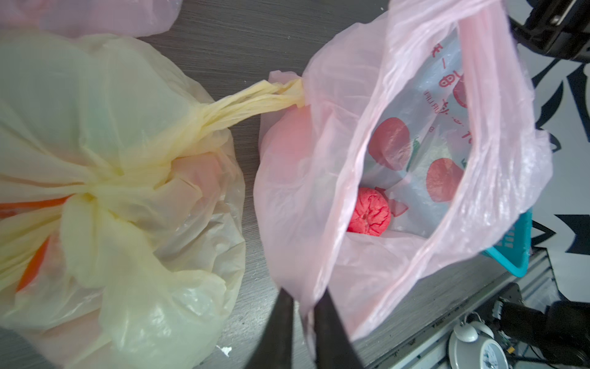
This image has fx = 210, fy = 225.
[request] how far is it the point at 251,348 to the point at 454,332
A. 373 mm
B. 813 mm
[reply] A. 373 mm
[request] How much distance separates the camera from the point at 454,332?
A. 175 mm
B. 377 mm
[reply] B. 377 mm
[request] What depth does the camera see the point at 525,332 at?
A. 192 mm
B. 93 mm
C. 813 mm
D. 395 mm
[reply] D. 395 mm
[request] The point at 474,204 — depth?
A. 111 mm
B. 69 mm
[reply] A. 111 mm
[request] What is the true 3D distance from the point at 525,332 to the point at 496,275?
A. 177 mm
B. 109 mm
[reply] B. 109 mm
